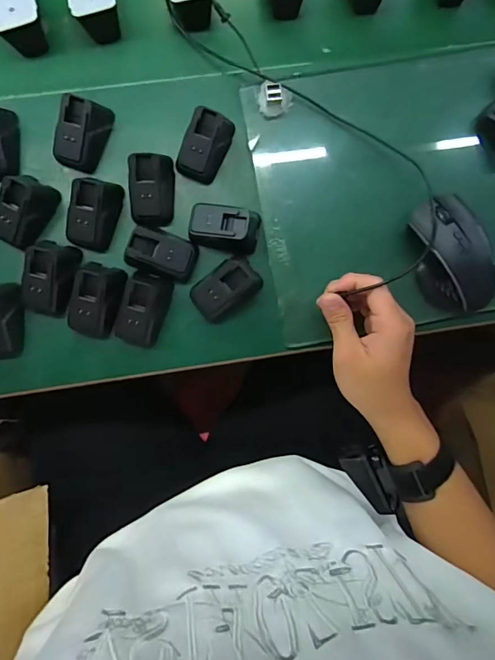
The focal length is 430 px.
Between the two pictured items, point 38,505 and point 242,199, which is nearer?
point 242,199

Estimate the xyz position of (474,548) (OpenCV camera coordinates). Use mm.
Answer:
(191, 179, 379)

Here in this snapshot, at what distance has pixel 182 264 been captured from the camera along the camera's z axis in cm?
42.0

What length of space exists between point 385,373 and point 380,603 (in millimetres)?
162

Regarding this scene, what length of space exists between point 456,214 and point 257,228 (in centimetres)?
19.4

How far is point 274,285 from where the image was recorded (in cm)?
44.4

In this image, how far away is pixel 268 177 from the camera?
0.43 m

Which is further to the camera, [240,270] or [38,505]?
[38,505]

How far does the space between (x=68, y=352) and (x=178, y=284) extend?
0.13m

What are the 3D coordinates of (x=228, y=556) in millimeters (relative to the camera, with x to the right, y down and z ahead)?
(-14, 178, 372)

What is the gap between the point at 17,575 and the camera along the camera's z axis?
1.577 feet

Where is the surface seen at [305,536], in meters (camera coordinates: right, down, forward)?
(0.050, 0.171, 0.387)

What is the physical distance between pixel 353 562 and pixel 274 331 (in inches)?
8.08

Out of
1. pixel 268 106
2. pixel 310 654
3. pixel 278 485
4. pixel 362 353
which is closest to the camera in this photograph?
pixel 310 654

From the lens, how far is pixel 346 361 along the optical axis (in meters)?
0.38

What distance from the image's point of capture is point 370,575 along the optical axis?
1.074ft

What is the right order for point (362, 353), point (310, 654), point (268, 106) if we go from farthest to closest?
point (268, 106)
point (362, 353)
point (310, 654)

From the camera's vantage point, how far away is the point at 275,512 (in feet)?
1.41

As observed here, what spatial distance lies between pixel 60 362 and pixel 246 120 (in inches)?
12.19

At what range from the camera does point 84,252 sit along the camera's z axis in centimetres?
43.7

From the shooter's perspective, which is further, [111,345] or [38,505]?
[38,505]

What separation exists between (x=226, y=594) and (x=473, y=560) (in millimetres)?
208

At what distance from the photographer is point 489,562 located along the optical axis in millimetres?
375
